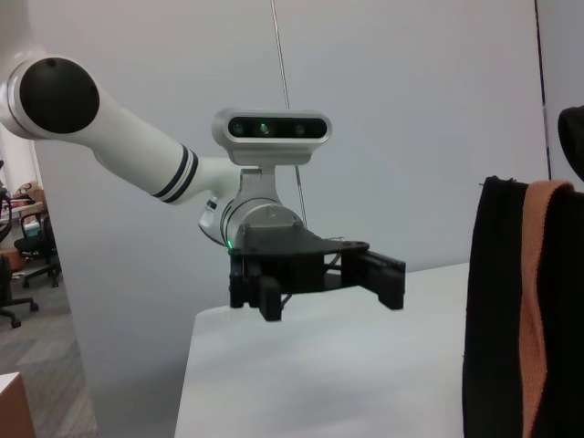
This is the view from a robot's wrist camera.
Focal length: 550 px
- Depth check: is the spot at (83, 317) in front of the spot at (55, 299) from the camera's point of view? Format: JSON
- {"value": true}
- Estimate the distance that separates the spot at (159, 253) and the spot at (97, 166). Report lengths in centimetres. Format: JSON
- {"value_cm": 16.2}
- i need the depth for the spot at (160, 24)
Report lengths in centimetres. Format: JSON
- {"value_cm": 82.8}
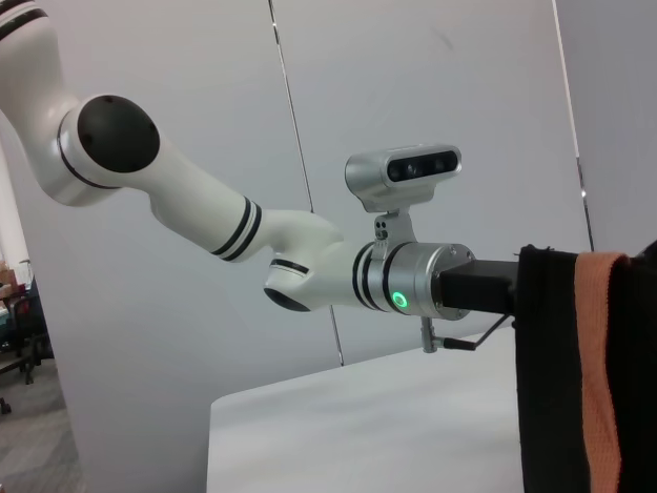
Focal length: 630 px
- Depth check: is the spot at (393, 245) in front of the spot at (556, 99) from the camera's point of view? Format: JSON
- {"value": true}
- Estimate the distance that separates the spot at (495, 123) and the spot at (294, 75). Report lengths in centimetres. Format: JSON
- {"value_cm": 30.8}
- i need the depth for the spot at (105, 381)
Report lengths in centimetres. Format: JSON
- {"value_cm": 89.6}
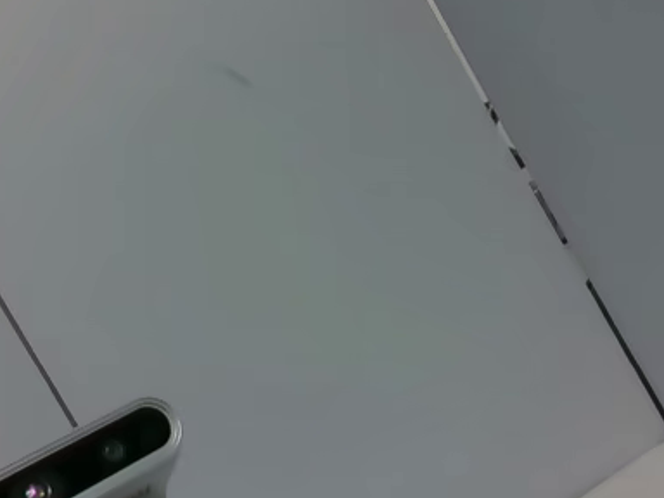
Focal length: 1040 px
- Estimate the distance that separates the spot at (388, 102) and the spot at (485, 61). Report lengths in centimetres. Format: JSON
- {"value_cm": 8.4}
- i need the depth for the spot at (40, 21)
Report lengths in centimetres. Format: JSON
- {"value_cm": 79.2}
